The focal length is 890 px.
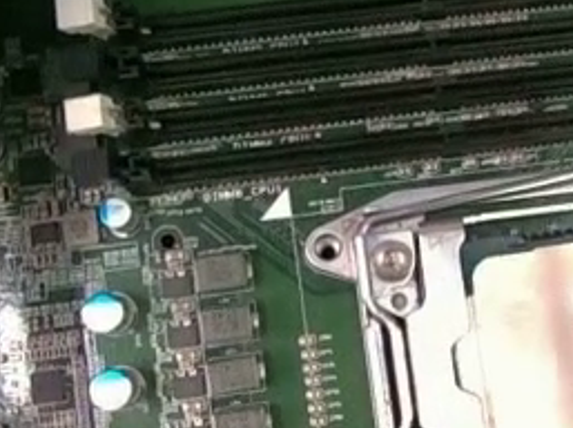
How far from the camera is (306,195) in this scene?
186 millimetres

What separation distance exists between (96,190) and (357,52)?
0.060m

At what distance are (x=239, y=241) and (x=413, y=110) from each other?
0.045m

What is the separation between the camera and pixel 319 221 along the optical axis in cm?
18.6

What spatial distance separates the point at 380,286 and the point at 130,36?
0.071 m

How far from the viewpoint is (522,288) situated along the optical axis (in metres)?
0.172

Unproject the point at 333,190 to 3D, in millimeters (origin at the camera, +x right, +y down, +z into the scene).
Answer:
(10, -5, 186)

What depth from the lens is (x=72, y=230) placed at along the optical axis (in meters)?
0.186

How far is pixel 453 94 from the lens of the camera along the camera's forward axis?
18.5 centimetres

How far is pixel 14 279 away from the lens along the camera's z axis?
0.616 ft

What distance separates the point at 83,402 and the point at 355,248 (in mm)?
62

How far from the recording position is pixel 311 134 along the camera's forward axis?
0.188m

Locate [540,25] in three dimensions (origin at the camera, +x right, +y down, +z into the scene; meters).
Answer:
(0.054, -0.040, 0.186)

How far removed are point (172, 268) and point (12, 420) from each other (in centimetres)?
4.3

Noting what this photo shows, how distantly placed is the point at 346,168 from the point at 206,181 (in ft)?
0.094

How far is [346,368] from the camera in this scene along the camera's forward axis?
0.180 metres

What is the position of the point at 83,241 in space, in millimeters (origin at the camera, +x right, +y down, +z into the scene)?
(-40, 6, 185)

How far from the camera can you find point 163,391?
182 mm
